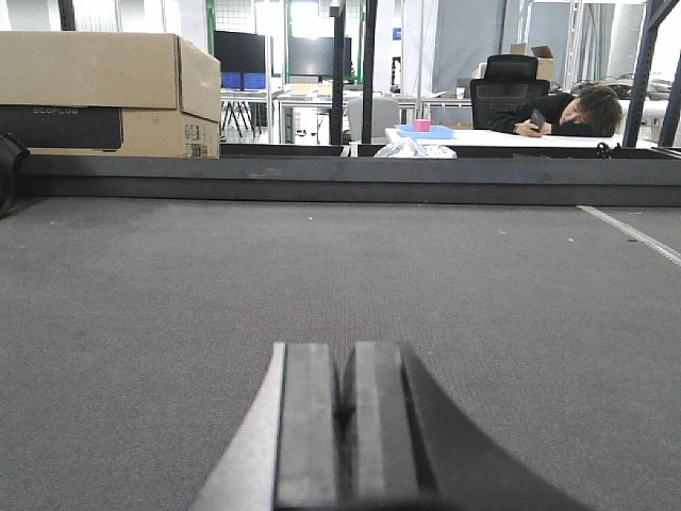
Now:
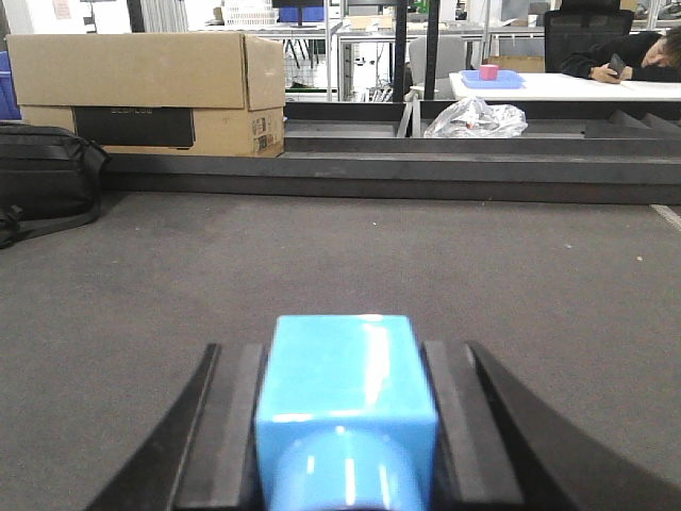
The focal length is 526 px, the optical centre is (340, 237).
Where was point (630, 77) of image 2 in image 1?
[550, 132]
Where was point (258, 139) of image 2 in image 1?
[190, 145]
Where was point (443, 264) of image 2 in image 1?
[380, 246]
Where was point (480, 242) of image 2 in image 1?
[417, 230]
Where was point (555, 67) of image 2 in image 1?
[483, 125]
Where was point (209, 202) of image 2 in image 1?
[135, 204]
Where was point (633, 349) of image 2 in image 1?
[571, 301]
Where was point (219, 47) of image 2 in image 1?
[152, 46]
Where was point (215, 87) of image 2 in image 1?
[147, 87]
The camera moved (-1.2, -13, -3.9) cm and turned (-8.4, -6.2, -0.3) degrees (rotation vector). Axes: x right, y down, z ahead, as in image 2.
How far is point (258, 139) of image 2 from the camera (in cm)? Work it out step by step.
Match in image 1: (190, 145)
Lens distortion: small
Without the rotation = (190, 145) rotated by (8.4, 6.2, 0.3) degrees = (246, 66)
Shift in y = 66 - 139 = -73 px
Pixels from centre = 66 - 237 = -171 px
Depth = (focal length · move down - pixels from centre · move ahead) / shift = (526 · (-13) - (-171) · (-3.9)) / (-73) = (-6838 - 666.9) / (-73) = -7504.9 / (-73) = 102.8 cm
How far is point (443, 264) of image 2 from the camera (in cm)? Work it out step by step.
Match in image 1: (380, 246)
Lens distortion: small
Without the rotation = (380, 246) rotated by (8.4, 6.2, 0.3) degrees = (439, 168)
Shift in y = 168 - 264 = -96 px
Pixels from centre = 168 - 237 = -69 px
Depth = (focal length · move down - pixels from centre · move ahead) / shift = (526 · (-13) - (-69) · (-3.9)) / (-96) = (-6838 - 269.1) / (-96) = -7107.1 / (-96) = 74.0 cm
